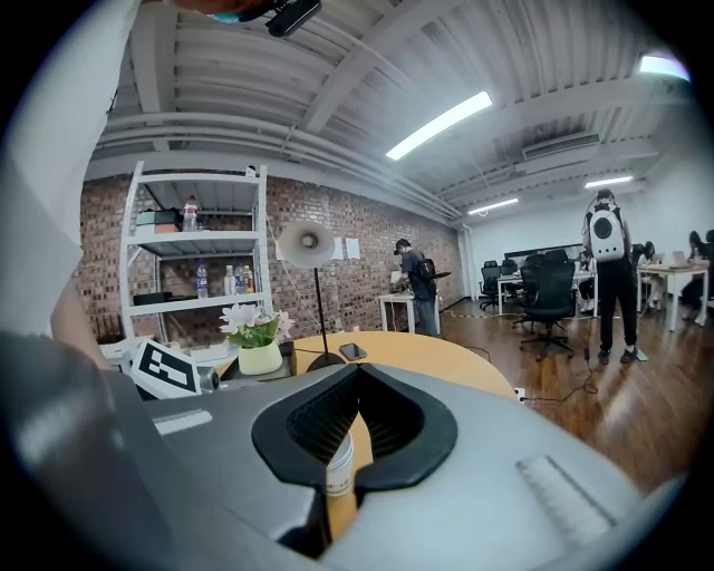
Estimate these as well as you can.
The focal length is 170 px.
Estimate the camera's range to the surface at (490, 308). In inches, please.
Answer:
132.4 inches
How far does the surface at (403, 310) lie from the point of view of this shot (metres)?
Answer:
2.792 metres
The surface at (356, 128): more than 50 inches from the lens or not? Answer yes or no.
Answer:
Yes
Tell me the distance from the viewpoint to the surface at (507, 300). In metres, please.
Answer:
3.474 metres
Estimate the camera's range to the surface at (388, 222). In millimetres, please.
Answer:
2759 millimetres
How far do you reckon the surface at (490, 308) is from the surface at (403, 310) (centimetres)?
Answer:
240.8 centimetres
